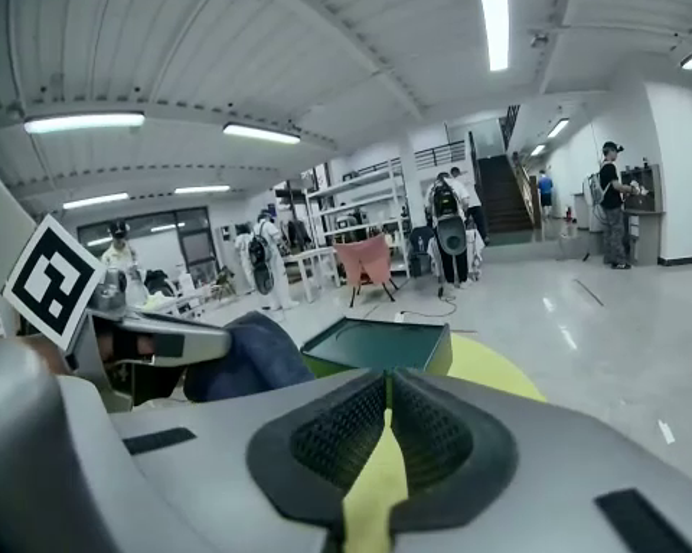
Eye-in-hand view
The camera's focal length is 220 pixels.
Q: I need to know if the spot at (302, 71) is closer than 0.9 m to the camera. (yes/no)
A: No.
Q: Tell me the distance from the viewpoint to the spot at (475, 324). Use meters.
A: 1.67
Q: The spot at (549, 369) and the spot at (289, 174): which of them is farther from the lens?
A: spot at (289, 174)
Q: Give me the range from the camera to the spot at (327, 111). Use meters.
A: 2.92
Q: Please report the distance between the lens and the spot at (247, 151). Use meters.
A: 3.72
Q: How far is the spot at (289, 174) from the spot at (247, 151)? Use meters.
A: 1.29
